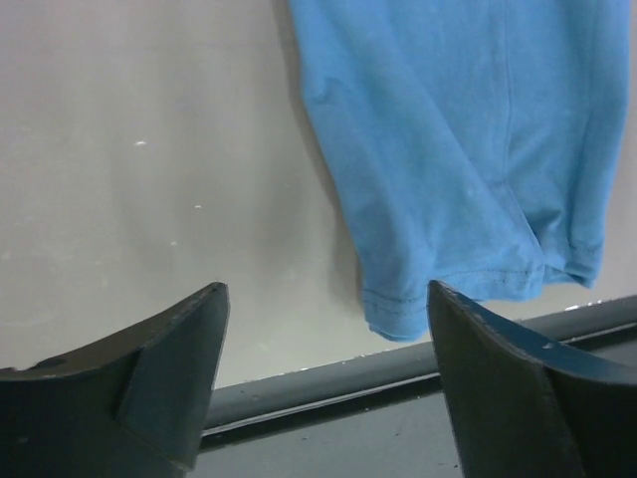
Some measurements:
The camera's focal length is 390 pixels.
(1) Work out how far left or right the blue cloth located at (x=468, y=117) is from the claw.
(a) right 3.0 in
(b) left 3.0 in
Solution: (a) right 3.0 in
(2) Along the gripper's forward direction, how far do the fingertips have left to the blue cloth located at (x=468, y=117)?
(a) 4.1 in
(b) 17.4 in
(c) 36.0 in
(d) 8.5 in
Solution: (a) 4.1 in
